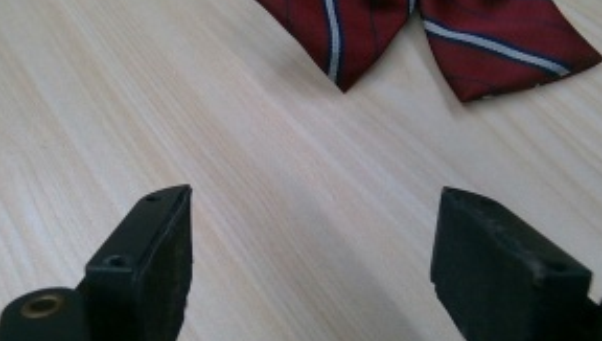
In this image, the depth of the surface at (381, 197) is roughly 18.3 cm.
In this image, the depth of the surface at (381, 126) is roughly 19.5 cm.
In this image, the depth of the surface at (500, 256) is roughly 7.9 cm.
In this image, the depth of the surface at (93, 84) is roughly 20.8 cm.
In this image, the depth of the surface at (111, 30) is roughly 21.9 cm.
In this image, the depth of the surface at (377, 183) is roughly 18.6 cm.
